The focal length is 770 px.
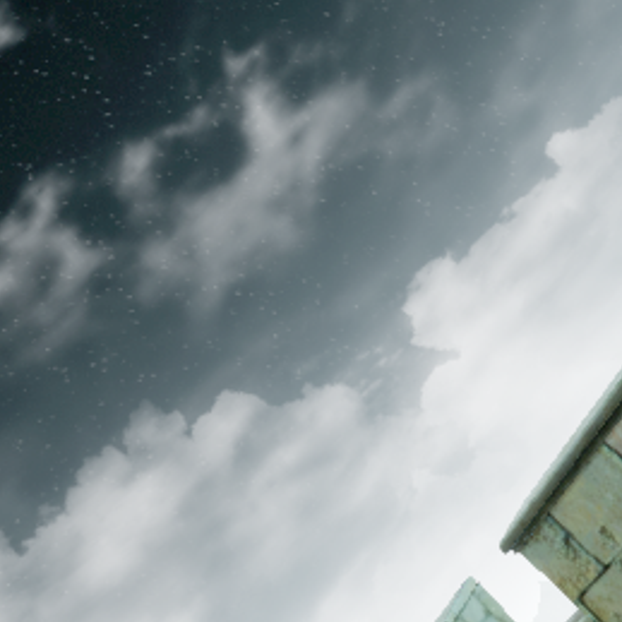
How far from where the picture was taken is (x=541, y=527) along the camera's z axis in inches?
272

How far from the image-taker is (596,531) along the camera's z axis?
258 inches

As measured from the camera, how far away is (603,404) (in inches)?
238

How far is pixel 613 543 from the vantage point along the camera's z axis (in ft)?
21.3

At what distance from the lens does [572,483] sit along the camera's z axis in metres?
6.55

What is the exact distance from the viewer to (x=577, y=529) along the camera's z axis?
6.67 metres

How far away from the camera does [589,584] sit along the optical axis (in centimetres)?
678
